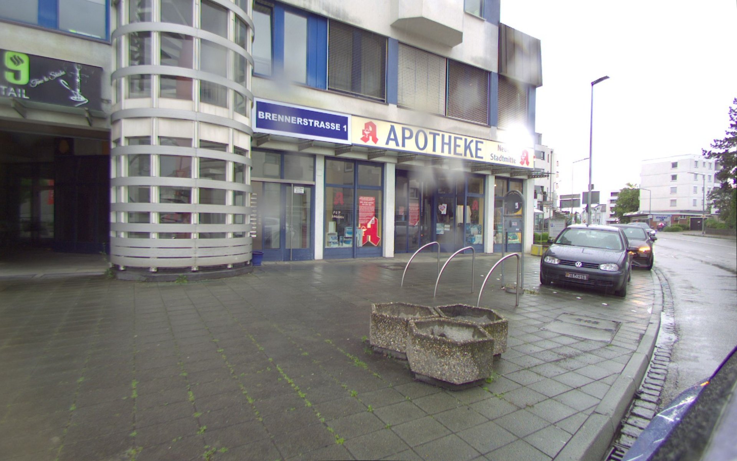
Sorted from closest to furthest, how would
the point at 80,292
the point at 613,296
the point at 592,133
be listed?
the point at 80,292, the point at 613,296, the point at 592,133

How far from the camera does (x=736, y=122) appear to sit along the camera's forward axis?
4531 centimetres

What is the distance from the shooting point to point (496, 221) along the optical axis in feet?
55.3

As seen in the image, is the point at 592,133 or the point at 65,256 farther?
the point at 592,133

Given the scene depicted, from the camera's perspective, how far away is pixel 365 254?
40.2ft

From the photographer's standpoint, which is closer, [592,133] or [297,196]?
[297,196]

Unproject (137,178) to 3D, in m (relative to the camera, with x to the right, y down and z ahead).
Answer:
(-4.32, -0.88, 7.29)

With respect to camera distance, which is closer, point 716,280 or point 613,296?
point 613,296

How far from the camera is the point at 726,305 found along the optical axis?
712 cm

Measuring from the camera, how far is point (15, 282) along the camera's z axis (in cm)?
693

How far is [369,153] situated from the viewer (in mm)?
12031

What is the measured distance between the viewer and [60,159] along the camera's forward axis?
13.3 m

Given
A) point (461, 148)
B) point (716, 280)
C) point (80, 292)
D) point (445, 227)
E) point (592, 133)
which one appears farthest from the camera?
point (592, 133)

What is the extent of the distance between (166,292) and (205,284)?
860mm

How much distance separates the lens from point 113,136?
7.88m

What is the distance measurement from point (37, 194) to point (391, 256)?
526 inches

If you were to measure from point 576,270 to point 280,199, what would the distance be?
7556mm

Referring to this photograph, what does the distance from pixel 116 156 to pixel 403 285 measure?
6.47m

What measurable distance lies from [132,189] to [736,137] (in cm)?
5999

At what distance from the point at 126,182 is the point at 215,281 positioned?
8.25 feet

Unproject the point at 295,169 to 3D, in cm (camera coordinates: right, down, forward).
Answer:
(-224, -179, 1256)

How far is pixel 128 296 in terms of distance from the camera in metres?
5.99

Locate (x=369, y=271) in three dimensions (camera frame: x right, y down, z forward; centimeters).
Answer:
(15, 108, 948)
